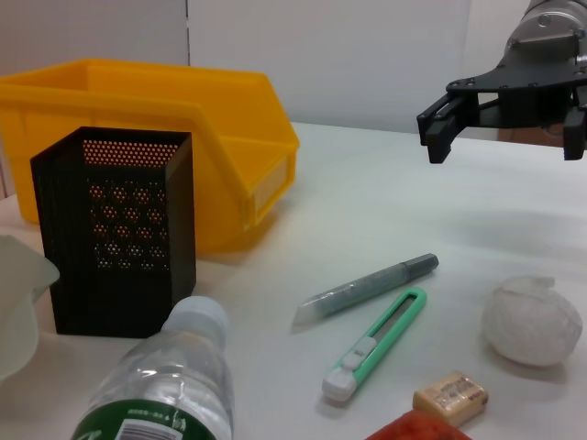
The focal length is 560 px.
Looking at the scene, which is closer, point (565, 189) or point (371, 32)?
point (565, 189)

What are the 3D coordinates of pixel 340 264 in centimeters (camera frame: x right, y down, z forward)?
(4.2, 3.3, 43.7)

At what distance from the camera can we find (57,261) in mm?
317

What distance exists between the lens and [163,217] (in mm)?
310

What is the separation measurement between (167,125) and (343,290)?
0.554 feet

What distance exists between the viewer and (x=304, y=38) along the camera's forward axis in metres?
0.83

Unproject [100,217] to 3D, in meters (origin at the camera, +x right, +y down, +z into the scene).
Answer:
(-0.103, -0.003, 0.308)

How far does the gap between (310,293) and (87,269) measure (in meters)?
0.15

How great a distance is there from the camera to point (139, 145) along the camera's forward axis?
36.3cm

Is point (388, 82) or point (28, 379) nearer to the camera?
point (28, 379)

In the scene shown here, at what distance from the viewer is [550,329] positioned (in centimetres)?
30.9

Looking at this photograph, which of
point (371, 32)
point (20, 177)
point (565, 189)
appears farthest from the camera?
point (371, 32)

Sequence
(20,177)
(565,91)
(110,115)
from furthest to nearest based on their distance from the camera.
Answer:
(20,177), (110,115), (565,91)

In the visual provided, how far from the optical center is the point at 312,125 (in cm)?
83.4

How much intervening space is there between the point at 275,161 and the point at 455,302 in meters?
0.18

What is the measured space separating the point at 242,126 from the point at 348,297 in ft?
0.72

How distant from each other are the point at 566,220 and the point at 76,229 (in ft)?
1.44

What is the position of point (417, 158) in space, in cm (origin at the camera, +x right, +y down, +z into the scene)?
(16.2, -8.0, 69.7)

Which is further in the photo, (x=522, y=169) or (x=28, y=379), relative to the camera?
(x=522, y=169)

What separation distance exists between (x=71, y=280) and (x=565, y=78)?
1.042 feet

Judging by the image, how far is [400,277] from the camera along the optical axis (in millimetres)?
400

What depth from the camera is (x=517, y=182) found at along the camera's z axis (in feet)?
2.04

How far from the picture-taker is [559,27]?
385mm
